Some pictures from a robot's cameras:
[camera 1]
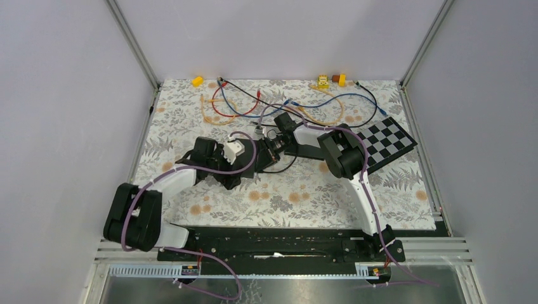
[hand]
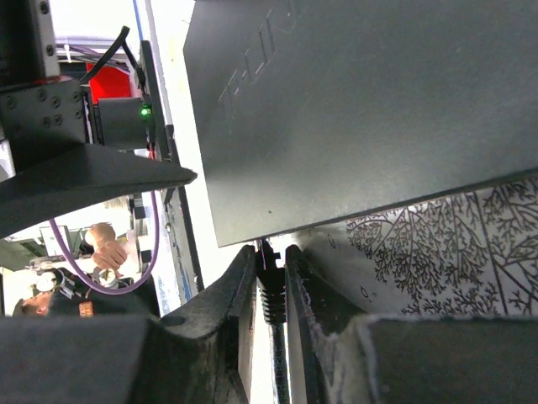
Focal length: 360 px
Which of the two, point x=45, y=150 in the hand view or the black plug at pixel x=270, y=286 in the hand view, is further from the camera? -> Point x=45, y=150 in the hand view is the farther one.
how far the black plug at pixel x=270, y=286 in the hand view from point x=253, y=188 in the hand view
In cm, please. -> Approximately 4.2 cm.
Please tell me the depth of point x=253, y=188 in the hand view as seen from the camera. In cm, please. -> I'd say 11.8 cm.
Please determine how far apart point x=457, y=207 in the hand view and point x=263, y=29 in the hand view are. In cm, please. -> roughly 6.7 cm
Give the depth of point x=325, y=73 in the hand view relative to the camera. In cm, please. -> 7.3 cm.
